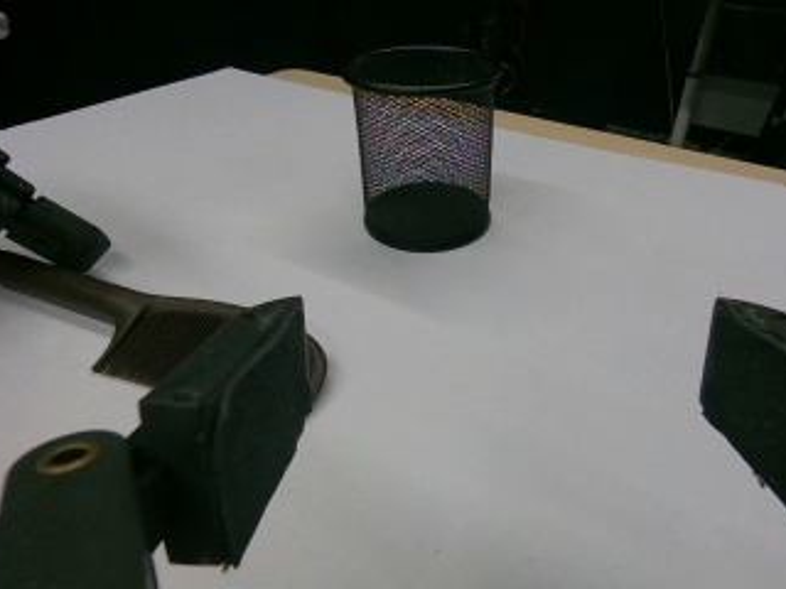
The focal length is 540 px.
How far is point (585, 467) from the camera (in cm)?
20.6
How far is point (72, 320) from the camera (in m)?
0.27
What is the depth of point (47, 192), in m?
0.38
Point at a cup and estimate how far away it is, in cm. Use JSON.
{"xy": [443, 165], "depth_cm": 29.1}
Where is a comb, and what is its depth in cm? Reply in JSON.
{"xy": [165, 325], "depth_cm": 25.6}
